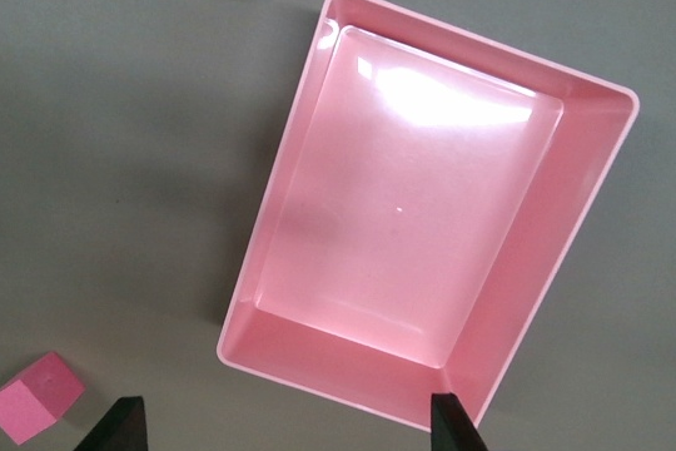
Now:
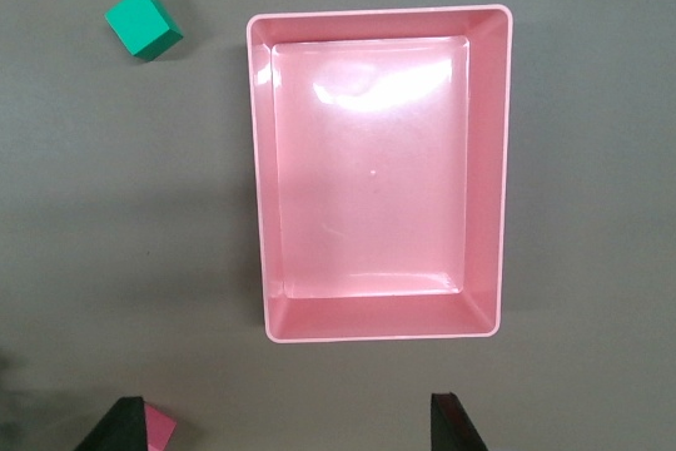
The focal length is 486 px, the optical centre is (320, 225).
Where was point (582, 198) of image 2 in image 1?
[608, 321]
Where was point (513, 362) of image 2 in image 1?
out of view
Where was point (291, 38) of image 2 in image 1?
[368, 25]
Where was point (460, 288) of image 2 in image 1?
[441, 365]
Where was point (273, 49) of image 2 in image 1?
[343, 29]
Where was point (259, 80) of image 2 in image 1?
[317, 58]
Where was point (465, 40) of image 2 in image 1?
[560, 105]
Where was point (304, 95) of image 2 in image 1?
[357, 95]
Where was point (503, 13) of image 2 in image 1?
[631, 101]
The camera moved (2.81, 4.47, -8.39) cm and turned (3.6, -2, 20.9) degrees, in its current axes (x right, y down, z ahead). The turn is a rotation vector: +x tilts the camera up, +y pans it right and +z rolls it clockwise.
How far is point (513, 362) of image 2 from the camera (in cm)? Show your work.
In image 1: out of view, so can't triangulate
Estimated depth ≈ 61.0 cm
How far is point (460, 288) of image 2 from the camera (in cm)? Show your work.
In image 1: (441, 365)
Lens distortion: small
With the camera's turn undone = (441, 365) rotated by (-3.6, 2, -20.9) degrees = (510, 342)
Parallax in y = 342 - 288 = 54 px
Pixels from centre = 342 - 225 = 117 px
Depth = (focal length × move down - pixels from centre × move ahead) / parallax = (486 × 4.47 - 117 × (-8.39)) / 54 = (2172.42 - (-981.63)) / 54 = 3154.05 / 54 = 58.4 cm
